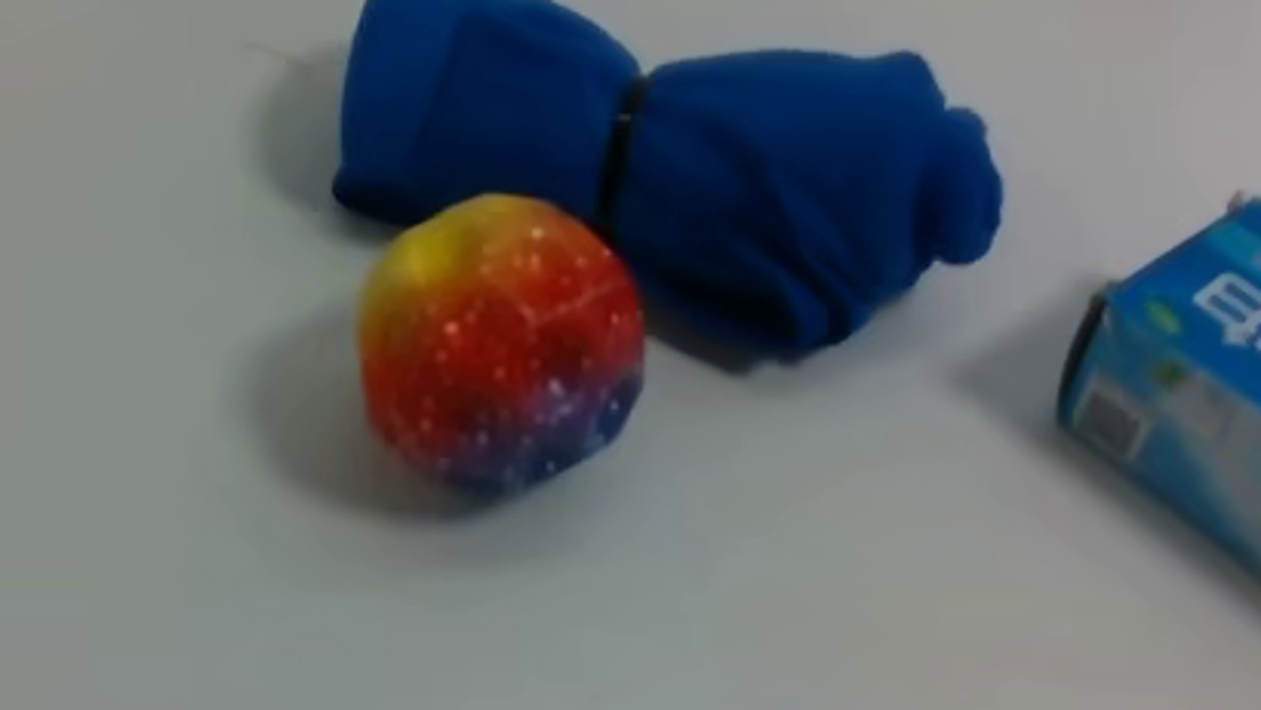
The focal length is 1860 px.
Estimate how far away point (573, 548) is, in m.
0.422
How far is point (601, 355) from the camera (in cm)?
39.9
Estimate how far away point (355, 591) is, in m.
0.414
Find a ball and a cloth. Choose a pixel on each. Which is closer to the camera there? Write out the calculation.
Ball: pixel (499, 345), depth ≈ 39.1 cm
Cloth: pixel (662, 167), depth ≈ 43.9 cm
Depths: 39.1 < 43.9
Answer: ball
